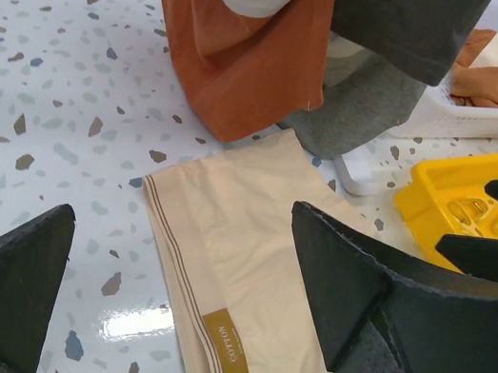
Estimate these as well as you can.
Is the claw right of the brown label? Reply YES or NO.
NO
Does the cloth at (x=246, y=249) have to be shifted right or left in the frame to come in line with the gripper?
left
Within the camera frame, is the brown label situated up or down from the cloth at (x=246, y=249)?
down
